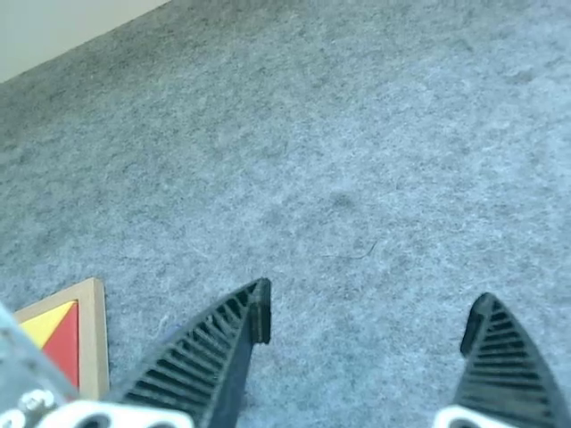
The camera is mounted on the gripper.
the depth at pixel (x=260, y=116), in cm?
roughly 26.4 centimeters
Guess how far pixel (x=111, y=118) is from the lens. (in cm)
roughly 31.1 centimeters
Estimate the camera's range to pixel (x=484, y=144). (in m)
roughly 0.206 meters
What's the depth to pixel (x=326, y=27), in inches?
roughly 11.7 inches
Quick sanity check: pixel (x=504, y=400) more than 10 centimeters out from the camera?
no
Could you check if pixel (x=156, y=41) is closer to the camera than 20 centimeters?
no
